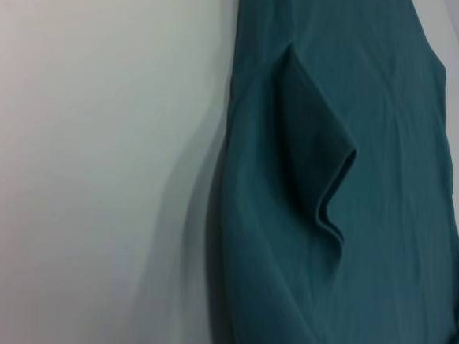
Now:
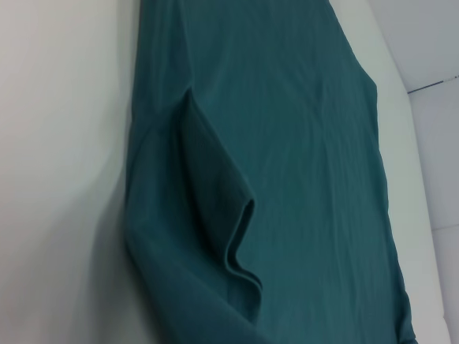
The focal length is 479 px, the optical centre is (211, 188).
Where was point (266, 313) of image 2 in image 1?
[343, 273]
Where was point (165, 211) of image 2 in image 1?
[262, 159]
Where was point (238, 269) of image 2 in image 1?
[326, 222]
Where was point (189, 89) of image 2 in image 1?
[291, 44]
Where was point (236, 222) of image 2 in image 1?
[336, 172]
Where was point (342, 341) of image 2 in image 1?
[407, 314]
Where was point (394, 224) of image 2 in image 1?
[456, 211]
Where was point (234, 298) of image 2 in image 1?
[318, 252]
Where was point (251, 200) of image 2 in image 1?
[353, 150]
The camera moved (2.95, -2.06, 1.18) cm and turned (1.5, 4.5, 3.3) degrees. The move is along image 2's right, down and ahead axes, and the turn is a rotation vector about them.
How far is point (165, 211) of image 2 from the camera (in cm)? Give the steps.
In image 1: (262, 159)
Lens distortion: small
Corrected for the turn = (262, 159) rotated by (-1.5, -4.5, -3.3) degrees = (223, 170)
Disparity in x = 223 − 165 = 58 px
Pixels from centre = 223 − 211 = 12 px
Depth = (focal length × move right − pixels from centre × move ahead) / disparity = (479 × 2.95 − 12 × 1.18) / 58 = (1413.05 − 14.16) / 58 = 1398.89 / 58 = 24.1 cm
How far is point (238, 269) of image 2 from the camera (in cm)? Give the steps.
In image 1: (326, 222)
Lens distortion: small
Corrected for the turn = (326, 222) rotated by (-1.5, -4.5, -3.3) degrees = (289, 228)
Disparity in x = 289 − 238 = 51 px
Pixels from centre = 289 − 211 = 78 px
Depth = (focal length × move right − pixels from centre × move ahead) / disparity = (479 × 2.95 − 78 × 1.18) / 51 = (1413.05 − 92.04) / 51 = 1321.01 / 51 = 25.9 cm
